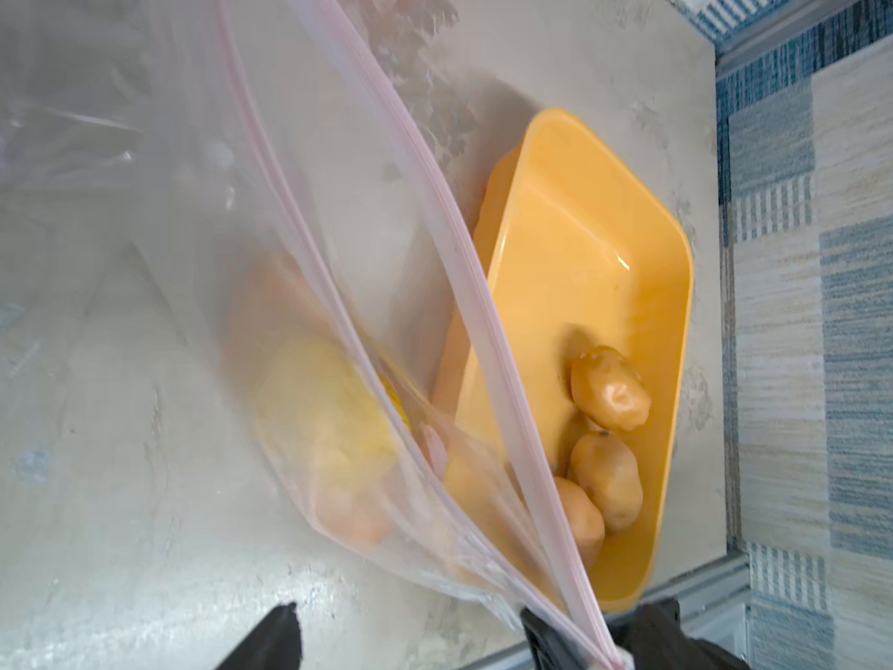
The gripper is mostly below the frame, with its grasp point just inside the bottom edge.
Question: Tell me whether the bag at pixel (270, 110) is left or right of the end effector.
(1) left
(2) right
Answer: (1) left

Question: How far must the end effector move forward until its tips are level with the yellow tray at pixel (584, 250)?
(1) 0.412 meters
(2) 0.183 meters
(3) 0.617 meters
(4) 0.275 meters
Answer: (1) 0.412 meters

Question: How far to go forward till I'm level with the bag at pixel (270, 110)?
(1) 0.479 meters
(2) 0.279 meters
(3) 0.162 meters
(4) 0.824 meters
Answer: (2) 0.279 meters

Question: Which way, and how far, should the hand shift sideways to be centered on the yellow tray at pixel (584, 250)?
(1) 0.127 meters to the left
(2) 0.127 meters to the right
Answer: (2) 0.127 meters to the right

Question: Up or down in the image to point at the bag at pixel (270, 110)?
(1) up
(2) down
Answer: (1) up

